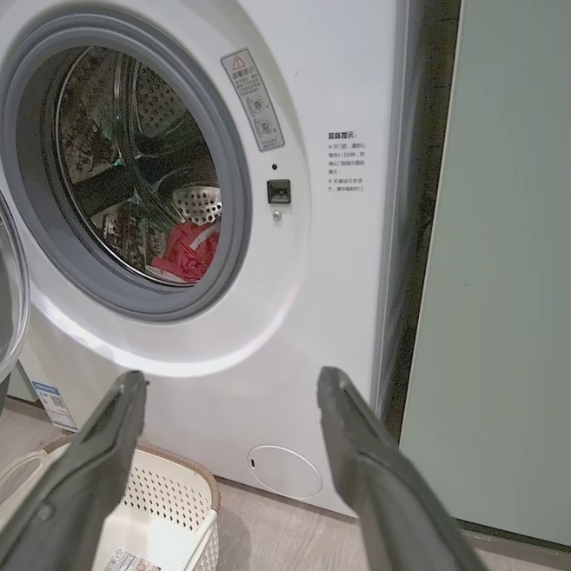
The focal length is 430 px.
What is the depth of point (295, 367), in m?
0.485
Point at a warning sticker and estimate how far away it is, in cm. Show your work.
Location: (238, 62)
Endpoints: (234, 53), (275, 148)
Size in the image = √((275 - 234)² + (148 - 53)²) = 103 px
Physical size ≈ 8.3 cm
Distance = focal length · physical size / size in the image = 430 · 8.3 / 103 = 34.7 cm
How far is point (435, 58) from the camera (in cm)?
31.5
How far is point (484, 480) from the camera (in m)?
0.472
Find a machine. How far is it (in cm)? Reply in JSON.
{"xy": [114, 144], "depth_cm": 74.0}
